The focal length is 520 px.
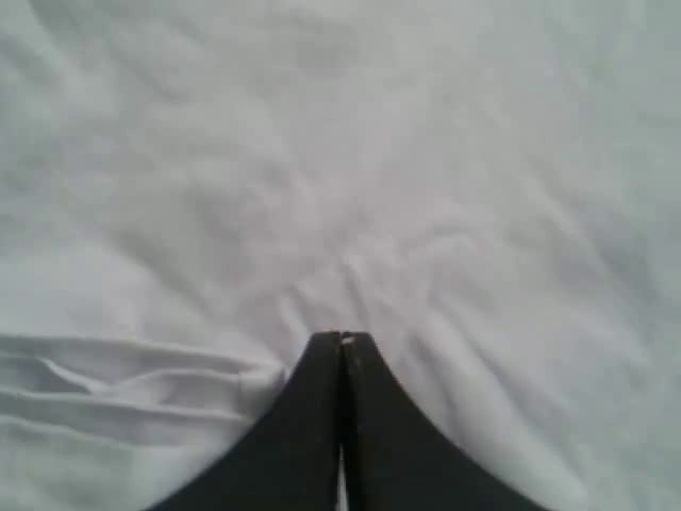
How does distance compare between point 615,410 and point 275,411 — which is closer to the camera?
point 275,411

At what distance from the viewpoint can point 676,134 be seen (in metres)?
0.146

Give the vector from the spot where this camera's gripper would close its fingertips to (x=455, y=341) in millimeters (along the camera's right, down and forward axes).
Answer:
(30, -2, 23)

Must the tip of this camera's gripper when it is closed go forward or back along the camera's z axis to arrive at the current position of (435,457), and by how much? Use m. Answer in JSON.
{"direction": "back", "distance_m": 0.049}

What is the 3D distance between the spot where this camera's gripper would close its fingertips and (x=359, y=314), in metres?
0.027

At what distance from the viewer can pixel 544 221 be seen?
14.7 centimetres

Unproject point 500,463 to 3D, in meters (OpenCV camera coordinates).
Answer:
(0.042, 0.059, 0.136)

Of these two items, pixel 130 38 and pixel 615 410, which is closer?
pixel 615 410

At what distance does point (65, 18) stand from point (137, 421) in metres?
0.129

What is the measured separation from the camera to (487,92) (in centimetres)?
15.4

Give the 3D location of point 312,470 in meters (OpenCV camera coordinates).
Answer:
(-0.003, 0.030, 0.067)

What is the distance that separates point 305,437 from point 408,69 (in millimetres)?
116

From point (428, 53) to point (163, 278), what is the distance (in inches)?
4.03

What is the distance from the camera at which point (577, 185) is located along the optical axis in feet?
0.481

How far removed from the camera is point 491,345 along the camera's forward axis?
0.466ft

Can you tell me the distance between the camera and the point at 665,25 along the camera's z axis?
0.500 ft

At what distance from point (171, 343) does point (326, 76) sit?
0.090 meters

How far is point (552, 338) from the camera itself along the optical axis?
0.142 metres

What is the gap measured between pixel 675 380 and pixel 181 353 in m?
0.130

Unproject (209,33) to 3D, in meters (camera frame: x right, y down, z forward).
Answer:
(-0.041, -0.063, 0.167)

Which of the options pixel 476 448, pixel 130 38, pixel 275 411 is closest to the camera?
pixel 275 411

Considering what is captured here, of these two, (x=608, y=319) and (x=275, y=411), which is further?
(x=608, y=319)

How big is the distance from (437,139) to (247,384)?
0.285ft

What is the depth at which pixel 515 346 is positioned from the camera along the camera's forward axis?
14.2 centimetres

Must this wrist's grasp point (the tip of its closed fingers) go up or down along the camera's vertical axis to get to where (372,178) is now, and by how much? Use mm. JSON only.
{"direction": "up", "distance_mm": 47}

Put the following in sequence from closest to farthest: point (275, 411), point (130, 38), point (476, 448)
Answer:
1. point (275, 411)
2. point (476, 448)
3. point (130, 38)

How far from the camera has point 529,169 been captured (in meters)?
0.149
